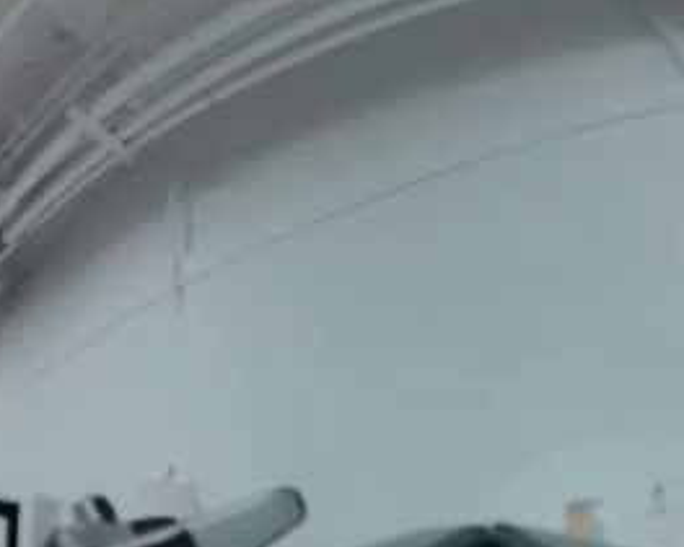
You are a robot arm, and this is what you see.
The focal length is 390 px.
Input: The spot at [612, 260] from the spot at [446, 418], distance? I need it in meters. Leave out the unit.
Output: 0.777
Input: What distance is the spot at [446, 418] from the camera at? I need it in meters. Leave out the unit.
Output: 1.163
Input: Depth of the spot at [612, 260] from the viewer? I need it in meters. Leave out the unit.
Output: 1.080
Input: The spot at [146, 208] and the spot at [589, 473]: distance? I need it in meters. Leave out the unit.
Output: 2.481
